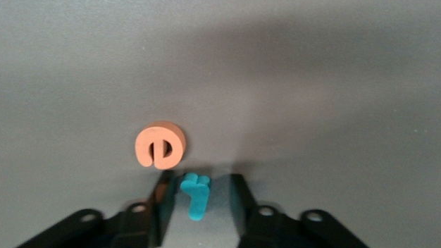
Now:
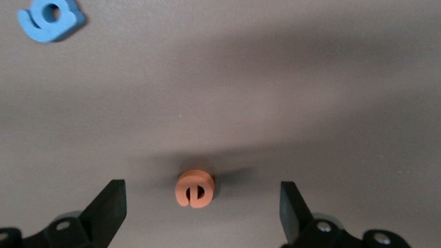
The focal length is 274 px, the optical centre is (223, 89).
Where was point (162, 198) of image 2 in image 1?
[120, 156]
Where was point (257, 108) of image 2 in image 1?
[244, 43]
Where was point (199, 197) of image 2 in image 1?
[165, 155]
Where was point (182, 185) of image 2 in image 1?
[144, 139]
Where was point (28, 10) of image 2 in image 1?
out of view
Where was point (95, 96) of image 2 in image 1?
[35, 18]
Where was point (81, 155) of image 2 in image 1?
[18, 97]
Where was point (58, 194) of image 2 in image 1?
out of view
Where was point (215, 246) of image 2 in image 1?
[185, 218]
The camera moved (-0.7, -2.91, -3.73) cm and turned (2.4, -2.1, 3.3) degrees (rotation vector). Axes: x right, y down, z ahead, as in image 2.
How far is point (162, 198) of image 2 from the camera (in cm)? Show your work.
In image 1: (120, 156)
Lens distortion: small
With the camera's turn undone = (120, 156) rotated by (-2.4, 2.1, -3.3) degrees = (135, 173)
Shift in x = 135 - 162 = -27 px
Pixels from centre = 135 - 223 = -88 px
Depth = (focal length * move right - pixels from centre * move ahead) / shift = (274 * (-0.7) - (-88) * (-3.73)) / (-27) = (-191.8 - 328.24) / (-27) = -520.04 / (-27) = 19.3 cm
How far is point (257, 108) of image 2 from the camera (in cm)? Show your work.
In image 1: (244, 43)
Lens distortion: small
With the camera's turn undone = (244, 43) rotated by (-2.4, 2.1, -3.3) degrees = (252, 53)
Shift in y = 53 - 108 = -55 px
Pixels from centre = 53 - 89 = -36 px
Depth = (focal length * move down - pixels from centre * move ahead) / shift = (274 * (-2.91) - (-36) * (-3.73)) / (-55) = (-797.34 - 134.28) / (-55) = -931.62 / (-55) = 16.9 cm
